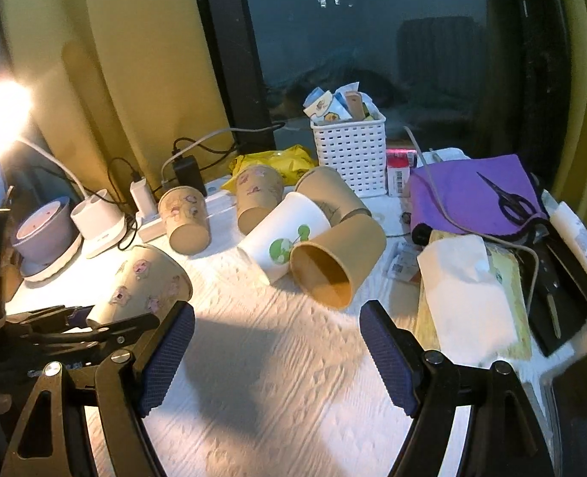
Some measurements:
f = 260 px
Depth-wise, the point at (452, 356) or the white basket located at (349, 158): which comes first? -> point at (452, 356)
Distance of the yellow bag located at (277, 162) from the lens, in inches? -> 14.7
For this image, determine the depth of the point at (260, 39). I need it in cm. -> 34.7
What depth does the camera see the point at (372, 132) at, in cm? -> 31.4
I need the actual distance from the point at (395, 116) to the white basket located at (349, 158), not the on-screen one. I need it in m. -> 0.266
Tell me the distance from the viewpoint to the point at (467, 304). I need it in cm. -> 14.5
